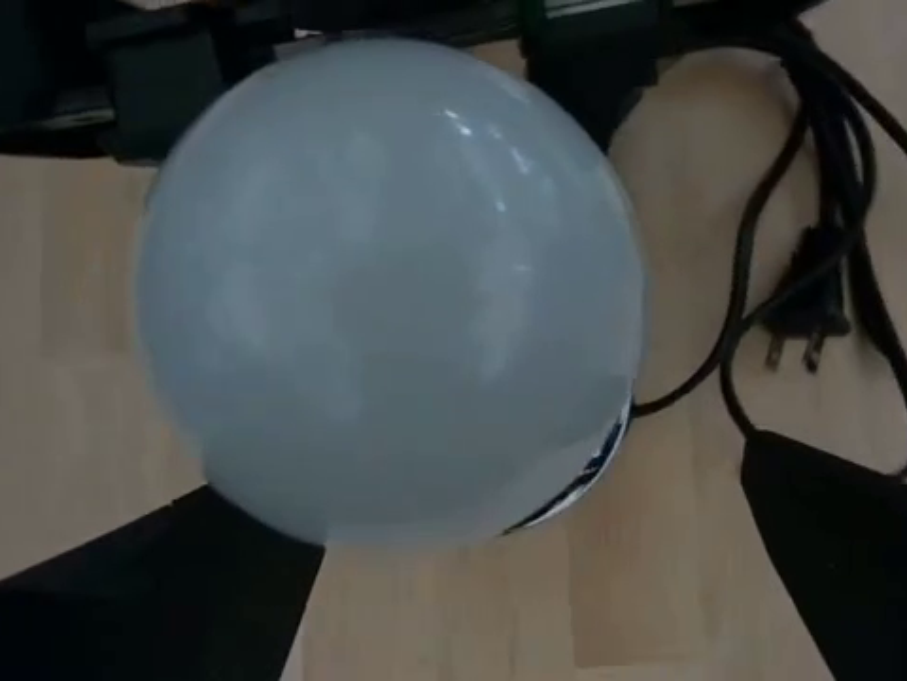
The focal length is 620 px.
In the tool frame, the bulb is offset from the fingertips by 20 mm left, 39 mm up and 34 mm back.
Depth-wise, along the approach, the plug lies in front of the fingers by 103 mm.
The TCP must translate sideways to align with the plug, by 100 mm right.
